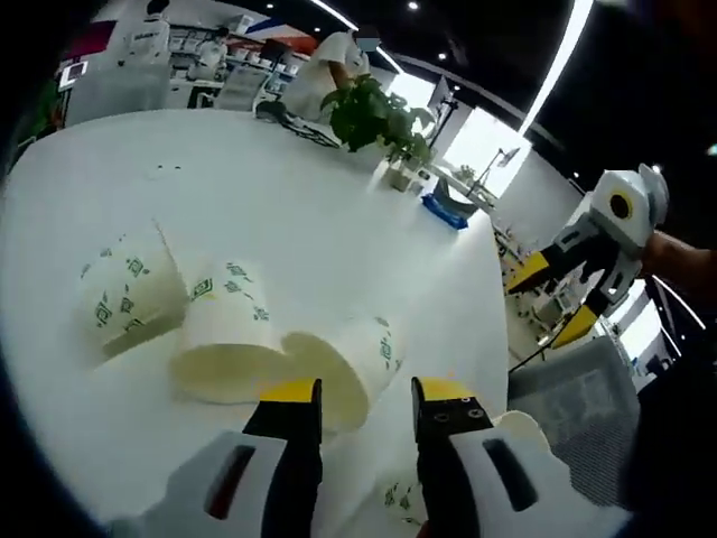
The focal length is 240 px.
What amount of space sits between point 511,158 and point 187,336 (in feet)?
10.549

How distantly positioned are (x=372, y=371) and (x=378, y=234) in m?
0.307

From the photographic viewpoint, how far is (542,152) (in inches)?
148.90

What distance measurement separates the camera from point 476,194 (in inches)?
119.82

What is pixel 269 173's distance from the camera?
40.1 centimetres

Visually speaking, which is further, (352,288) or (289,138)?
(289,138)

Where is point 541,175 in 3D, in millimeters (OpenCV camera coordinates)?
(4044, -2115, 3985)

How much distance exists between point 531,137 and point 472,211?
5.390 metres

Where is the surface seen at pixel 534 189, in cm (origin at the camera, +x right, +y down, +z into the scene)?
(385.9, -176.8, 413.7)

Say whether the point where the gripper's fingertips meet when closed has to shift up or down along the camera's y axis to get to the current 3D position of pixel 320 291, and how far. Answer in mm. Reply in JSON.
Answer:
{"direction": "up", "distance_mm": 26}

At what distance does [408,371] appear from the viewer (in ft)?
0.713

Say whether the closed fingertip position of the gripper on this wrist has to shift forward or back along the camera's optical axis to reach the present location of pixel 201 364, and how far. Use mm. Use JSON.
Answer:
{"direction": "back", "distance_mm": 25}

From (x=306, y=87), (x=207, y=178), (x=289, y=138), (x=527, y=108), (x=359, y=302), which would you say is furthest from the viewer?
(x=527, y=108)

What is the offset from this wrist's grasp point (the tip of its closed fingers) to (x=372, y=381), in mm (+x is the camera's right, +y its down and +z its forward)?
(7, 16, 3)

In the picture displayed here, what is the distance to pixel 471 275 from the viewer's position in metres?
0.490

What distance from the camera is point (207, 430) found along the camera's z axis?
9.8cm

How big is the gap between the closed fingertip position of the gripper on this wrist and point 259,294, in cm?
7.0

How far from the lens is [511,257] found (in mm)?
3879

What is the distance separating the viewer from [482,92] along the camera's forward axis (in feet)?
12.211

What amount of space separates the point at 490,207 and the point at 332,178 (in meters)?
3.072

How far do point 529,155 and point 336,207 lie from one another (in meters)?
5.778

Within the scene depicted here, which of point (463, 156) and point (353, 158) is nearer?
point (353, 158)

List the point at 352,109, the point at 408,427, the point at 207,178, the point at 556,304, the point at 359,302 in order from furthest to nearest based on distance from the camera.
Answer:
the point at 556,304 → the point at 352,109 → the point at 207,178 → the point at 359,302 → the point at 408,427

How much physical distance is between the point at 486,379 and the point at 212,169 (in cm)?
53.0

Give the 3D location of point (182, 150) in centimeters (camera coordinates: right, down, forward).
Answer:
(-36.0, -23.1, 32.0)

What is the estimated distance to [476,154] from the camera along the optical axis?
14.665ft

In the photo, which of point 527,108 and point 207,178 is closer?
point 207,178
